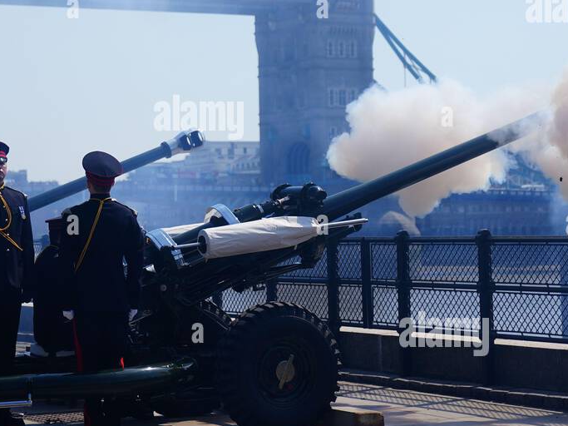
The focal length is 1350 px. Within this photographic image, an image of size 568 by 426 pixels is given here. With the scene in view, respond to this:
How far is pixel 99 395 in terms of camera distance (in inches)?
284

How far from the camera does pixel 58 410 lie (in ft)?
29.6

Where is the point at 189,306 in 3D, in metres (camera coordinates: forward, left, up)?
(7.94, 0.56, -0.55)

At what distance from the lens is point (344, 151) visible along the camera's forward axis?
14602mm

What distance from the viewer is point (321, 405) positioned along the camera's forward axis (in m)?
7.79

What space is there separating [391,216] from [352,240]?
6201 cm

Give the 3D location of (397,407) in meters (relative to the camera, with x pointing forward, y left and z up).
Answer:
(9.36, -0.77, -1.32)

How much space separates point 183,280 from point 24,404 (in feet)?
4.41

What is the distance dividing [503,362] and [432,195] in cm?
363

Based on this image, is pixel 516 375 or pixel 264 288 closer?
pixel 516 375

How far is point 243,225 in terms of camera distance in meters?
8.00

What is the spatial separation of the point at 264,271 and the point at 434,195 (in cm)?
542

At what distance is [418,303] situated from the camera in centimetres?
1104

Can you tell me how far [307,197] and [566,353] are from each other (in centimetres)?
228

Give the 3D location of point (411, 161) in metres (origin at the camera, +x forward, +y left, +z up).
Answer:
(14.09, -1.31, 0.53)

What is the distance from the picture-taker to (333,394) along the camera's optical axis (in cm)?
787

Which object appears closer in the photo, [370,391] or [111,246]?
[111,246]

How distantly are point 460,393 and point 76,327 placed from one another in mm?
3664

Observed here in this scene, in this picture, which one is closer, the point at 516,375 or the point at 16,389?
the point at 16,389

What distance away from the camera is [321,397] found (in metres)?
7.80

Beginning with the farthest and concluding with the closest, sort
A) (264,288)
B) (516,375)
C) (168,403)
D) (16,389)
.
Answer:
1. (264,288)
2. (516,375)
3. (168,403)
4. (16,389)

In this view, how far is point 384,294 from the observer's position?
11.3 metres

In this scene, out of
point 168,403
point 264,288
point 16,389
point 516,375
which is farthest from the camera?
point 264,288
